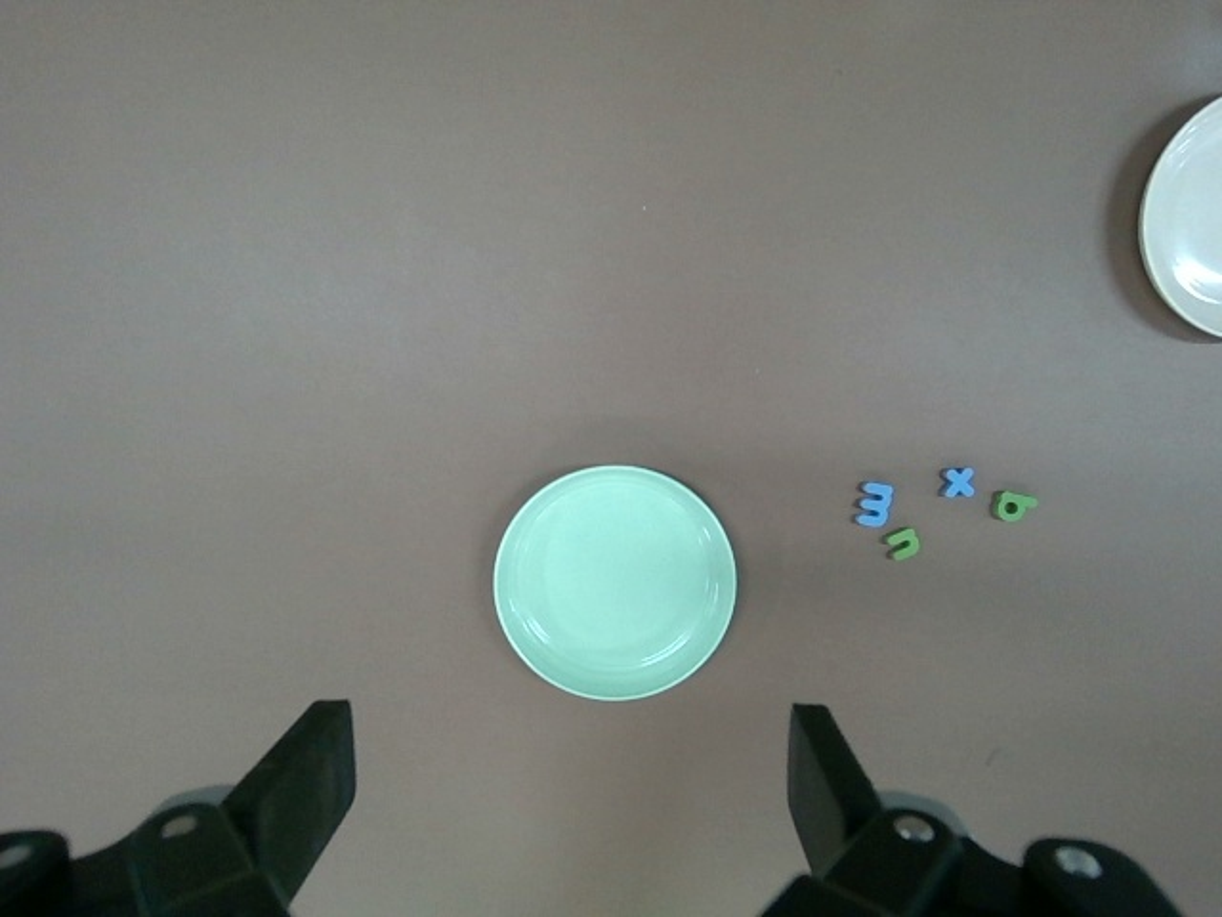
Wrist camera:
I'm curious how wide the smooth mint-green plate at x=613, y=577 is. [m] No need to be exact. 0.20 meters
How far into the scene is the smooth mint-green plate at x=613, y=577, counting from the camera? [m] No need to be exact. 0.63 meters
